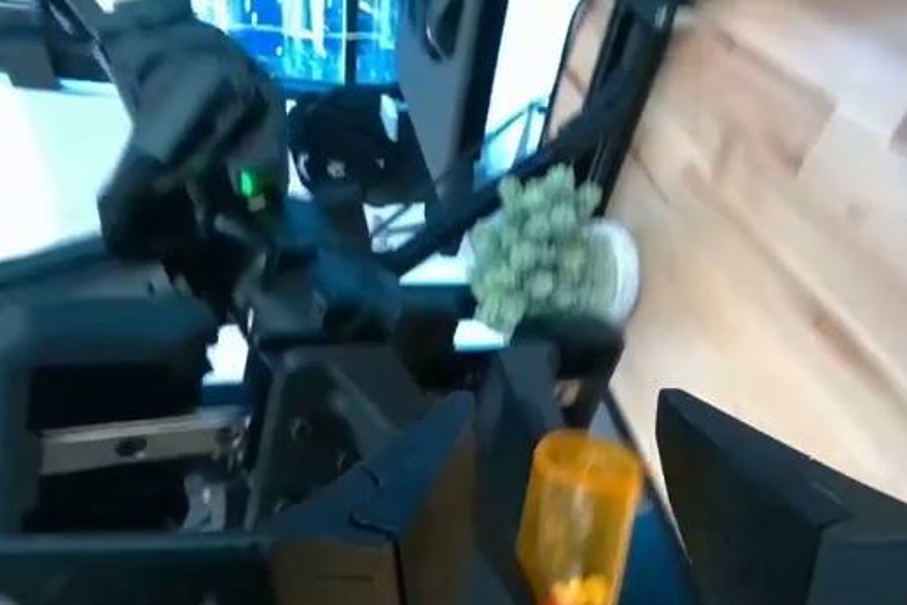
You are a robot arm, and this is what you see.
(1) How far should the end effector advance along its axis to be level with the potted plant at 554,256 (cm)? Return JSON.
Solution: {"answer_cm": 32.8}
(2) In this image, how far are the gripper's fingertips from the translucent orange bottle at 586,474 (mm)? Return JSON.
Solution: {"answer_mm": 18}
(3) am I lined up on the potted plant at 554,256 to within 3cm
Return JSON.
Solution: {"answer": false}
